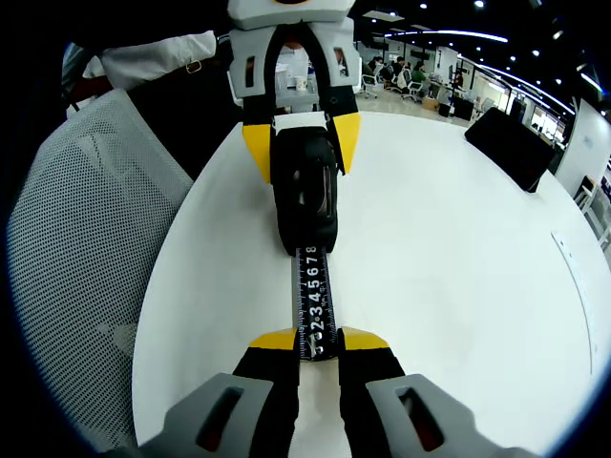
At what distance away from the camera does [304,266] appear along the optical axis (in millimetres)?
142

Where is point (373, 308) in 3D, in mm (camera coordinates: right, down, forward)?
(43, 53, 132)

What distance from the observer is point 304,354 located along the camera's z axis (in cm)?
10.1

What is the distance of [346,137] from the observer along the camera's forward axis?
0.447 feet

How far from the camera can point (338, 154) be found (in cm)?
14.5

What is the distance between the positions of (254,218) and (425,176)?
22.6 cm

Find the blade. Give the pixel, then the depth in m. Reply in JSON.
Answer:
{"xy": [312, 287], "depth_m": 0.132}

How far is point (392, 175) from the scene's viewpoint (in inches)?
9.41

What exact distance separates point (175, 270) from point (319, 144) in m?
0.167

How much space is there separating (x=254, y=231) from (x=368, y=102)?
146.25 inches

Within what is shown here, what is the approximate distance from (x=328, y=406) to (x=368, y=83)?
4.513 meters

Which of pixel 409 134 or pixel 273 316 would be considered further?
pixel 409 134

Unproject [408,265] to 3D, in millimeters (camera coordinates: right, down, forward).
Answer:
(78, 26, 153)

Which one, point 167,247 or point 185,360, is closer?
point 185,360

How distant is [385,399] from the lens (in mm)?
45

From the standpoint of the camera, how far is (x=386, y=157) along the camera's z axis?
270 mm

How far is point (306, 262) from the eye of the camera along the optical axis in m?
0.144

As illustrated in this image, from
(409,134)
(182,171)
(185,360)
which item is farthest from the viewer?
(409,134)
